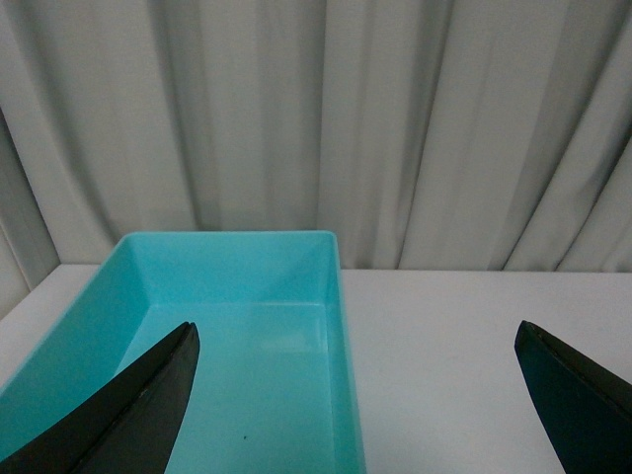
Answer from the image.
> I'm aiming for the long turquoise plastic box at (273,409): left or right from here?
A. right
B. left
B.
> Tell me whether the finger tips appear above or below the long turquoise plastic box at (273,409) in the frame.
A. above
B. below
A.
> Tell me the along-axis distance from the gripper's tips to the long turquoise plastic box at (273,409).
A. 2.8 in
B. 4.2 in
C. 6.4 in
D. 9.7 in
C.
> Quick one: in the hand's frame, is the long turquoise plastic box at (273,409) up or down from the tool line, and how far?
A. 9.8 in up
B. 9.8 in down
B.
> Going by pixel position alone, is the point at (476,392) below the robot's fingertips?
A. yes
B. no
A.
